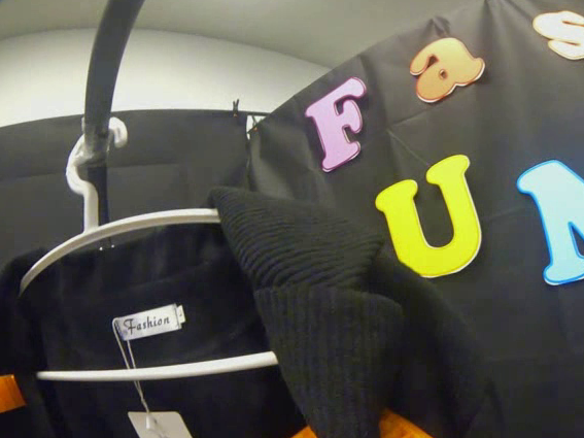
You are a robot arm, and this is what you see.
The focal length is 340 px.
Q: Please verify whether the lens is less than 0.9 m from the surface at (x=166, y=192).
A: no
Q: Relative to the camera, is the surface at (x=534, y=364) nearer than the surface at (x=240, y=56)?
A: yes
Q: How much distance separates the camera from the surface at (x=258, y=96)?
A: 3.04 m
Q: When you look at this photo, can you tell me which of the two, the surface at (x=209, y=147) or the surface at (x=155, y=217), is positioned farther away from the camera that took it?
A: the surface at (x=209, y=147)
